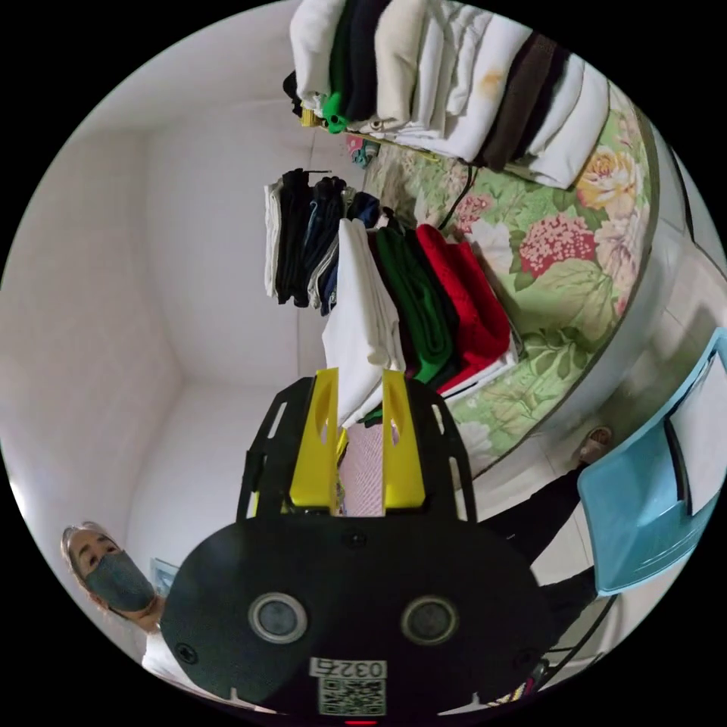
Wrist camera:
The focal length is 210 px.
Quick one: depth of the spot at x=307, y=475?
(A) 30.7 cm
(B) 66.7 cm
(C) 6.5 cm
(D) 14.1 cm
(C)
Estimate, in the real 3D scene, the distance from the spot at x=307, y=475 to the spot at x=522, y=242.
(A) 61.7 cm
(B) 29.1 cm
(B)
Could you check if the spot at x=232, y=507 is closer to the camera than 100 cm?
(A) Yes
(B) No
(B)
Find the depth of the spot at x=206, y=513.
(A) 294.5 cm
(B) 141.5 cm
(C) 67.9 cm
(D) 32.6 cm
(B)
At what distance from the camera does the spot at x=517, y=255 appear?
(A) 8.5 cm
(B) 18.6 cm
(B)
